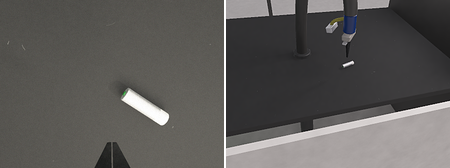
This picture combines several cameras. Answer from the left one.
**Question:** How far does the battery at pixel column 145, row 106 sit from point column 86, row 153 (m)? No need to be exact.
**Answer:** 0.11m

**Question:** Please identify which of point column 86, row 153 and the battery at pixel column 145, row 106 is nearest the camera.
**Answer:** The battery at pixel column 145, row 106

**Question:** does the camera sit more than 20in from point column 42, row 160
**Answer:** No

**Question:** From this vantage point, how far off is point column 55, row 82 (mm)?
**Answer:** 207mm

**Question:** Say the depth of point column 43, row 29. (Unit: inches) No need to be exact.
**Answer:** 8in

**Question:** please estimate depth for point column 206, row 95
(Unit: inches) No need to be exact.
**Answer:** 9in

